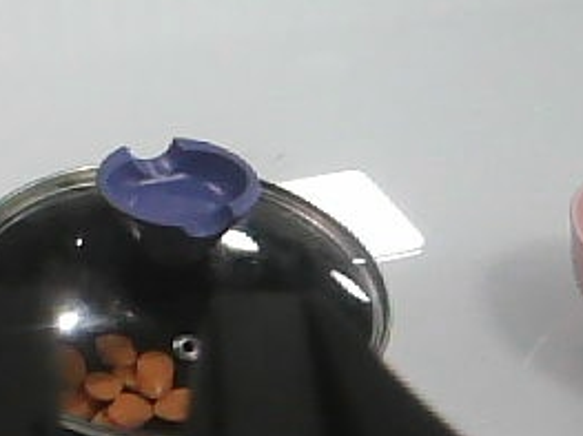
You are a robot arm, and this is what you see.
[request] Need the farther of the spot at (x=147, y=178) and the spot at (x=322, y=80) from the camera.
[reply] The spot at (x=322, y=80)
[request] Say which is more distant from the camera: the spot at (x=191, y=337) or the spot at (x=269, y=218).
[reply] The spot at (x=269, y=218)
[request] How far is the spot at (x=377, y=220) from me, looking through this camera? I need it in cm.
[reply] 63.8 cm
[request] Report the point-to-point distance between the spot at (x=553, y=25) and the spot at (x=269, y=218). I need it in cm.
[reply] 50.5 cm
[request] What's the camera depth reading for the spot at (x=1, y=421)? I need it in cm.
[reply] 8.8 cm
[request] Where along the depth axis is the spot at (x=553, y=25), counting from the camera? I need it in cm.
[reply] 89.7 cm
